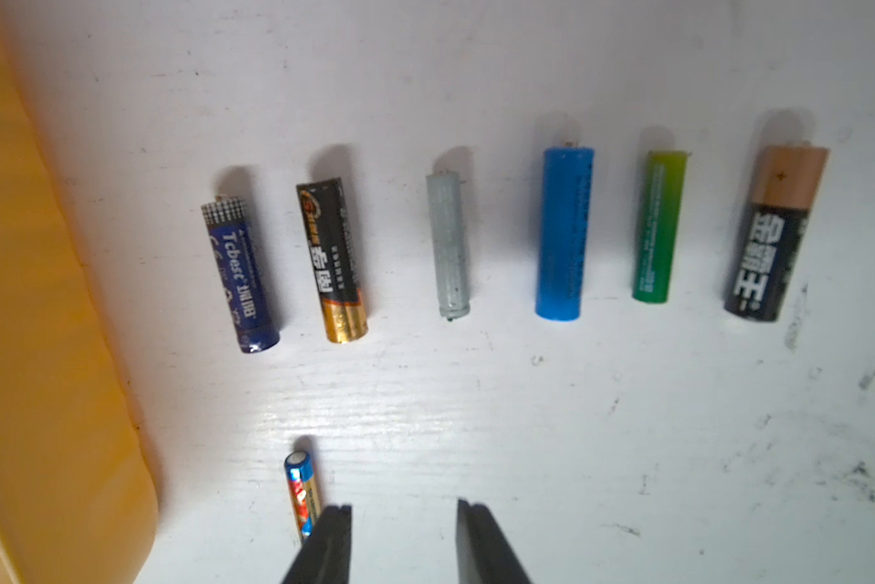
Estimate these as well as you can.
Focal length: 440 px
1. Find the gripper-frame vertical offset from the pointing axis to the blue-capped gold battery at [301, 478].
Down 0.044 meters.
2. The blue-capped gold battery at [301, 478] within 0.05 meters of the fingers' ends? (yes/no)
No.
